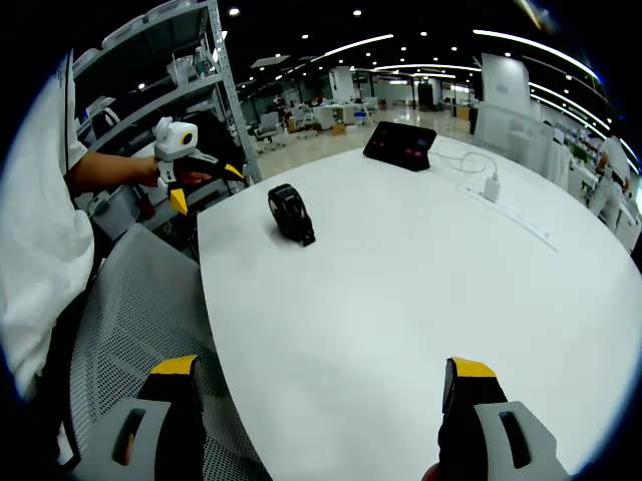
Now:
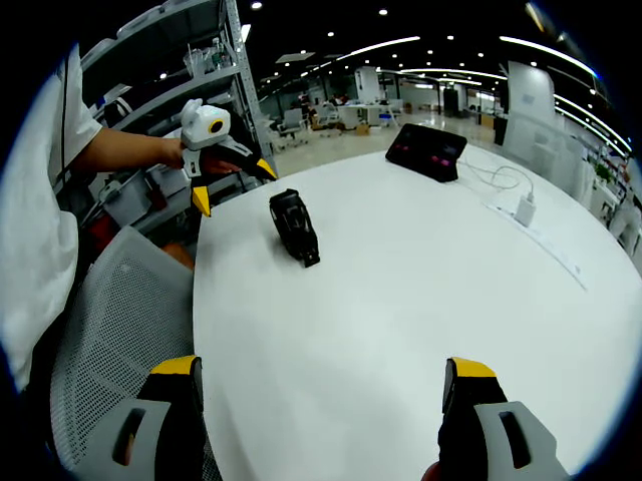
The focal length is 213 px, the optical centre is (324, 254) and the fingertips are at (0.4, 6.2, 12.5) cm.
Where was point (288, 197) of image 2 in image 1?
[284, 190]
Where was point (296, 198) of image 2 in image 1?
[292, 190]
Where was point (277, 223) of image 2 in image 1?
[275, 213]
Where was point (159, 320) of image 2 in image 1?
[173, 307]
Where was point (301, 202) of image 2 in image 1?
[296, 193]
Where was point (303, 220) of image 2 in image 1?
[300, 207]
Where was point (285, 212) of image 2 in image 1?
[284, 201]
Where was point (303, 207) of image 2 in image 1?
[298, 197]
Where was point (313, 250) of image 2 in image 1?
[309, 231]
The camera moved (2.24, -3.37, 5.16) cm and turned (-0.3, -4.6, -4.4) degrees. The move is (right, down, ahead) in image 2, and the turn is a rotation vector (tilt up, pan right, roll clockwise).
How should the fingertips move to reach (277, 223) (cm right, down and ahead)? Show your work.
Same point in image 1: (275, 213)
Lens distortion: small
Without the rotation = (275, 213) rotated by (0.3, 4.6, 4.4) degrees = (296, 210)
Shift in x = 296 - 277 = 19 px
Pixels from centre = 296 - 324 = -28 px
Depth = (focal length * move right - pixels from centre * move ahead) / shift = (213 * 2.24 - (-28) * 5.16) / 19 = (477.12 - (-144.48)) / 19 = 621.6 / 19 = 32.7 cm
Right of the camera: about -7.4 cm
Down from the camera: about -4.8 cm
Offset = (right, down, depth) - fingertips = (-7.4, -4.8, 32.7) - (0.4, 6.2, 12.5) = (-7.8, -11.0, 20.2) cm
Between the fingers? no
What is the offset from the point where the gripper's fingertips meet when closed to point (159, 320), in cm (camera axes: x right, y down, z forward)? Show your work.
Same point in image 1: (173, 307)
Lens distortion: too large to triangulate
Depth: about 23.1 cm
Right of the camera: about -24.0 cm
Down from the camera: about 9.6 cm
Offset = (right, down, depth) - fingertips = (-24.0, 9.6, 23.1) - (0.4, 6.2, 12.5) = (-24.4, 3.4, 10.6) cm
Between the fingers? no
